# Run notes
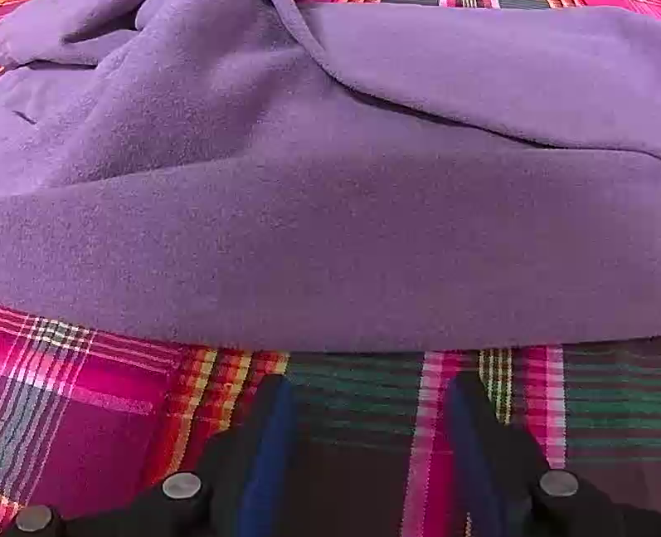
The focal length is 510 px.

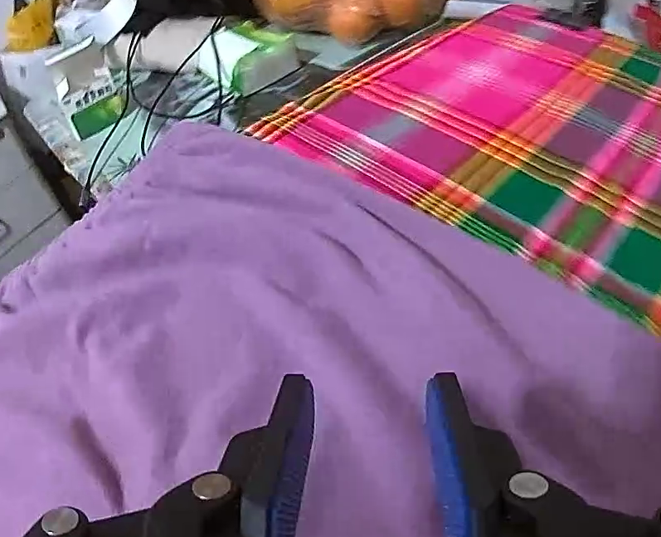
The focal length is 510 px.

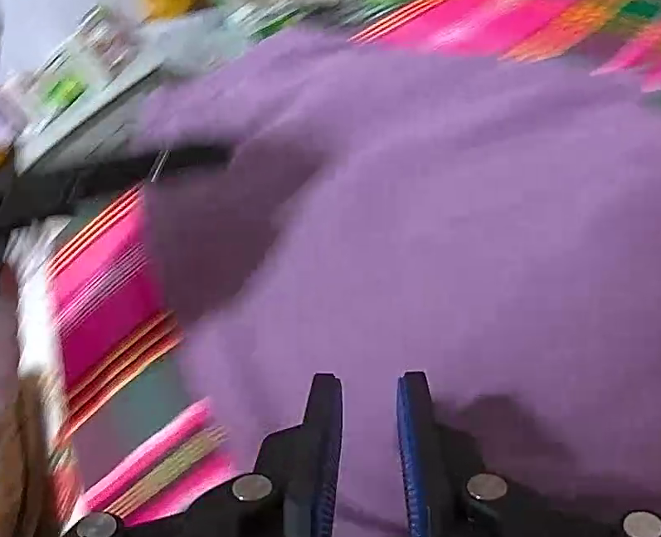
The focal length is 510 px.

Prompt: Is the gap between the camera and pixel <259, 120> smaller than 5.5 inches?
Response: no

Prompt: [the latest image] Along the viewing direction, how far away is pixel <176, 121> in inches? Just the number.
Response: 13.5

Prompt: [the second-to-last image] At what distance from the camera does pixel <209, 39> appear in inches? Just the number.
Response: 26.4

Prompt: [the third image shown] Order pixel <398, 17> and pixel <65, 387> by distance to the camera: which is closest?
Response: pixel <65, 387>

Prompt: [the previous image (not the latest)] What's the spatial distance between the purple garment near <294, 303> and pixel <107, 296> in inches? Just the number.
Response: 4.1

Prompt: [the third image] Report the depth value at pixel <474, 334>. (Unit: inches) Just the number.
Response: 6.2

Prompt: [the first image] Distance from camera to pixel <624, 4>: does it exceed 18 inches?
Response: no

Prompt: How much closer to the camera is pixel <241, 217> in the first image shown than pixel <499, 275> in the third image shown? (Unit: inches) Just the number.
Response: 0.9

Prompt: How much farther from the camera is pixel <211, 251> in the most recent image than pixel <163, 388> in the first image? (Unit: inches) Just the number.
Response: 4.1

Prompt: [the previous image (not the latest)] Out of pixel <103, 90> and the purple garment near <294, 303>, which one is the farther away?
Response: pixel <103, 90>

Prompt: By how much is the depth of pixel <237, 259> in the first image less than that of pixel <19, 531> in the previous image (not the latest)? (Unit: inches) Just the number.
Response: 1.4

